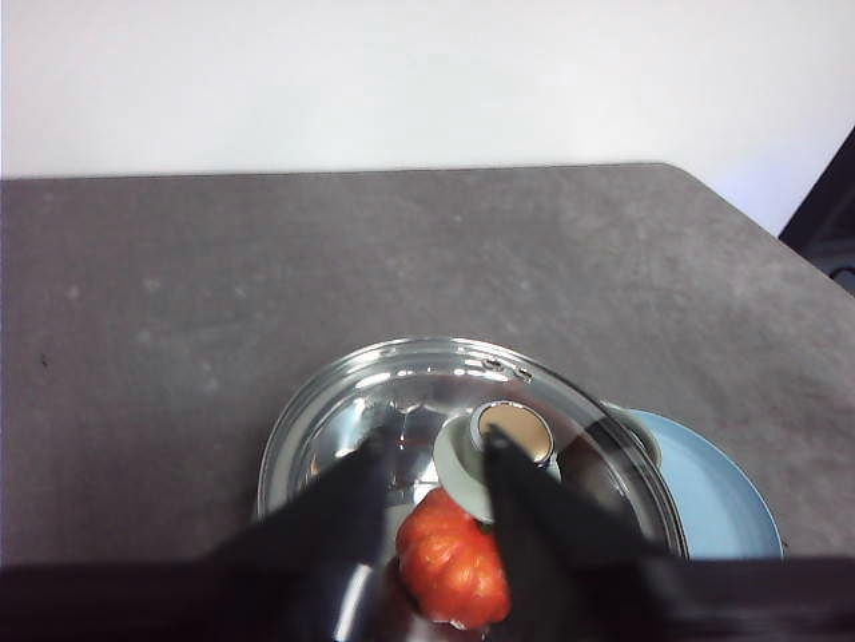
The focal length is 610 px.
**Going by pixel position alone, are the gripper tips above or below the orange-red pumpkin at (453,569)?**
above

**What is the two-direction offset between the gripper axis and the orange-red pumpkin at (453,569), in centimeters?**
0.9 to the right, then 17.2 down

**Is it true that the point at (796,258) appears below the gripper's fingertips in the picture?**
no

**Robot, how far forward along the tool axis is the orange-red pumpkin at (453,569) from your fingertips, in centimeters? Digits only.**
15.0

